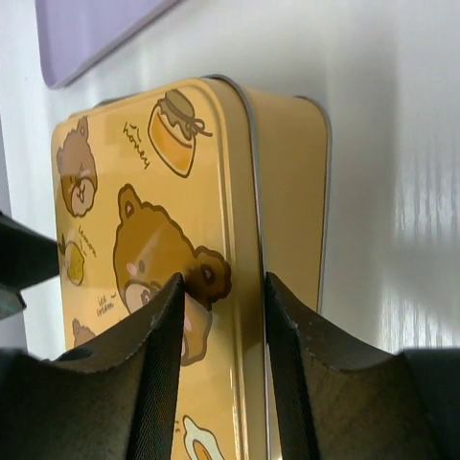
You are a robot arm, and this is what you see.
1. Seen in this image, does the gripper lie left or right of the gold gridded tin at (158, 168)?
right
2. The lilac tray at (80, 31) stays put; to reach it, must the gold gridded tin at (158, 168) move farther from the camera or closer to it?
farther
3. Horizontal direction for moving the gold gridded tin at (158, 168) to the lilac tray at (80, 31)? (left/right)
left
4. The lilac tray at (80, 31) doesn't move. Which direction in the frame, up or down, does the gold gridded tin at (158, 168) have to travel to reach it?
up
